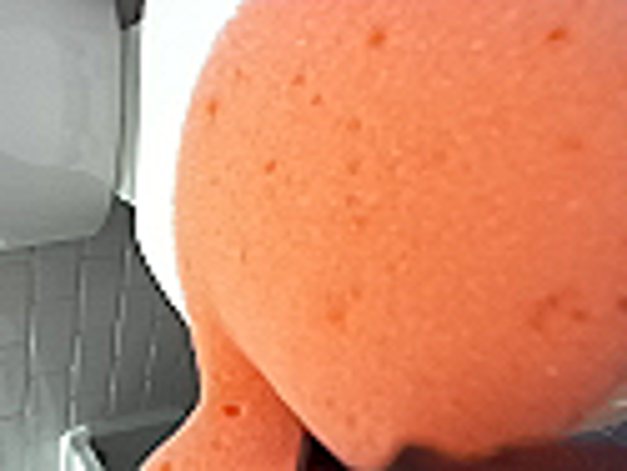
the spot at pixel x=47, y=348 vs the spot at pixel x=2, y=97 depth delta	13.2 in.
the spot at pixel x=122, y=348 distance to camera	35.2 in.
the spot at pixel x=92, y=363 depth (from camera)	33.8 in.
distance from camera to the spot at pixel x=27, y=72	17.8 in.
